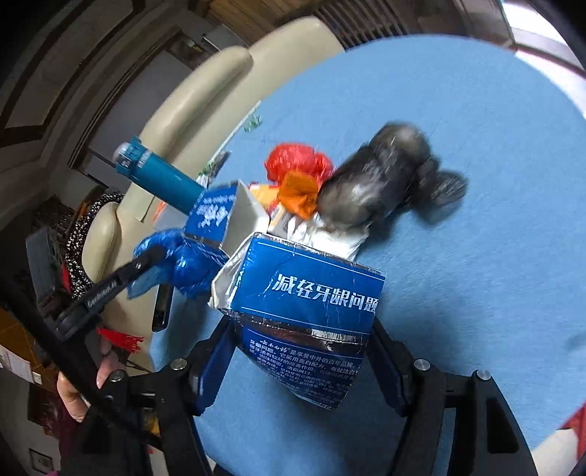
<question>Is the open box at (305, 315) set back farther from the camera than the point at (160, 395)? Return a boolean.</question>
<answer>True</answer>
<question>How far is the open box at (305, 315) to the point at (198, 105)? Roughly is fine.</question>
<answer>71cm.</answer>
<question>Find the depth of the point at (198, 105). Roughly is fine.</question>
<answer>57cm.</answer>
<question>Measure the straight-line distance from the point at (364, 272) to the point at (160, 395). Roughly is fine.</question>
<answer>9cm.</answer>
<question>What's the depth to the point at (351, 70)? Roughly is fine.</question>
<answer>37cm.</answer>
